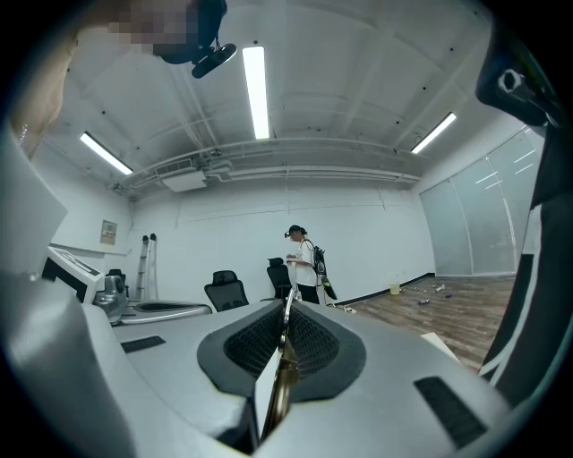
- I need to know if the person near (304, 264) is closer than 4.3 m to the camera.
- yep
- what's the real distance the point at (260, 132) to the person near (304, 264)
Answer in m. Tell me briefly.
- About 1.90 m, straight-line.
- How far does the camera sit from the point at (209, 234)? Answer in m. Tell me briefly.
- It's about 2.49 m away.
- In terms of distance from the camera, by what margin does the point at (212, 127) exceed the point at (260, 132)? Answer in m. Tell me briefly.
- The point at (212, 127) is farther by 0.38 m.
- Let me know the depth of the point at (272, 220). Answer in m. Tell me briefly.
- Roughly 2.64 m.
- I'm trying to figure out if the point at (218, 148) or the point at (242, 149) is closer to the camera. Which? Tell me briefly.
- The point at (218, 148) is nearer.
- How long would a straight line from the point at (218, 148) to the point at (212, 127) be? Answer in m. Tell me briefly.
- Around 0.71 m.
